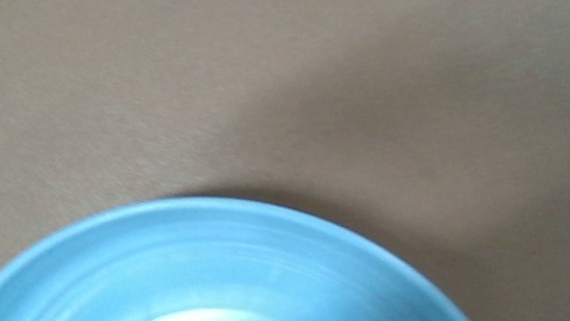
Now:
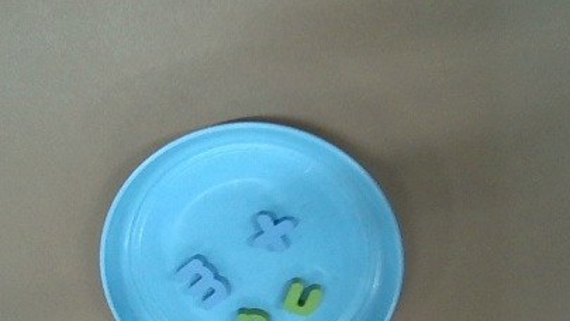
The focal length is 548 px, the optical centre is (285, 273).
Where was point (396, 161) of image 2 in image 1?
[445, 208]
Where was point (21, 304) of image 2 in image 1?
out of view
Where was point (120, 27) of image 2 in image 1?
out of view
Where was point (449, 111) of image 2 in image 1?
[525, 80]
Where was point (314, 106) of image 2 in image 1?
[252, 149]
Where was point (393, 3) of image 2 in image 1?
out of view
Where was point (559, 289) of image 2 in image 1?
out of view
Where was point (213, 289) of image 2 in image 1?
out of view
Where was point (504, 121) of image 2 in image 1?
out of view
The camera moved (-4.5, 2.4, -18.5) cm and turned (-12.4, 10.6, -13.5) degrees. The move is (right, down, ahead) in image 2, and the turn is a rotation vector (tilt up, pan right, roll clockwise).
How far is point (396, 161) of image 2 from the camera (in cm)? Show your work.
In image 1: (445, 208)
Lens distortion: small
Corrected for the turn = (445, 208) rotated by (12.4, -10.6, 13.5) degrees = (369, 117)
Shift in y = 117 - 161 = -44 px
Pixels from centre = 117 - 273 = -156 px
Depth = (focal length * move down - pixels from centre * move ahead) / shift = (548 * 2.4 - (-156) * (-18.5)) / (-44) = (1315.2 - 2886) / (-44) = -1570.8 / (-44) = 35.7 cm
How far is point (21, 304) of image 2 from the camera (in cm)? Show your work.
In image 1: out of view, so can't triangulate
Depth: about 39.9 cm
